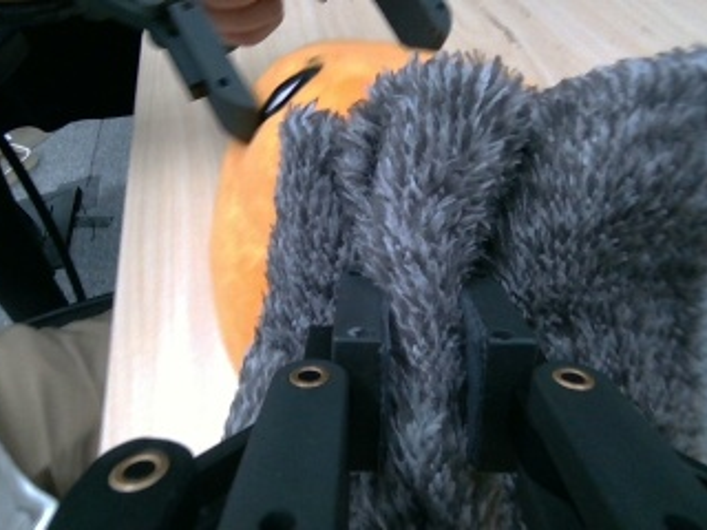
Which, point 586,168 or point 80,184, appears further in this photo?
point 80,184

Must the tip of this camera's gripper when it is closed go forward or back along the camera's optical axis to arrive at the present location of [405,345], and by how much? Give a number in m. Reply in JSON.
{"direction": "back", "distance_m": 0.032}

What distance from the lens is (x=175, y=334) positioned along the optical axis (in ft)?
0.69

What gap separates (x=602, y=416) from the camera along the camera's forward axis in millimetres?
60

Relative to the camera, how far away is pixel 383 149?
8.9cm

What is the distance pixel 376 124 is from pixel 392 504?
0.216ft

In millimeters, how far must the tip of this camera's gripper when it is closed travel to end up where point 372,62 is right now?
81

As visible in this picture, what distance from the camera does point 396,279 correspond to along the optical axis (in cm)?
8.4

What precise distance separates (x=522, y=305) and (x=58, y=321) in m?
0.48

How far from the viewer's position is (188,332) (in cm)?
20.9

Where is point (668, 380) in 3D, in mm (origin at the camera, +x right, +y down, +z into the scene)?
(58, 21, 87)

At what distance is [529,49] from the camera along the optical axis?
1.032 ft

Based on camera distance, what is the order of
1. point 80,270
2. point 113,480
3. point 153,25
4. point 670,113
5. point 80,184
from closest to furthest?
point 113,480
point 670,113
point 153,25
point 80,270
point 80,184

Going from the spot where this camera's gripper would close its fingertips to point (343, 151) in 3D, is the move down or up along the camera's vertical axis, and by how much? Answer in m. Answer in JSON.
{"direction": "up", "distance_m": 0.031}

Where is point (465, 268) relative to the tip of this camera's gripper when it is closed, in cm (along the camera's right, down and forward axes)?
(0.9, -0.8, -2.7)

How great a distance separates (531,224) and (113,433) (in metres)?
0.17

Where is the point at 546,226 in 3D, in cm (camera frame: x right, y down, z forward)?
(3.5, -0.7, 8.6)

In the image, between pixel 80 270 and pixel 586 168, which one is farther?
pixel 80 270

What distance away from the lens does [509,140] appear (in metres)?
0.09

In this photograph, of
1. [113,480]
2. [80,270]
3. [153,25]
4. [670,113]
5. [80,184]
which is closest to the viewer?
[113,480]

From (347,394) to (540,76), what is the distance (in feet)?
0.95

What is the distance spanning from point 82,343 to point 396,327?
314mm

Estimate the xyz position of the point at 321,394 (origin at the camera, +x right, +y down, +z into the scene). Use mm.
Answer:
(-4, 18, 65)

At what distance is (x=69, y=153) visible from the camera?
1517 millimetres

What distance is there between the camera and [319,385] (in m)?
0.07

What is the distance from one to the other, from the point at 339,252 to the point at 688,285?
0.06 meters
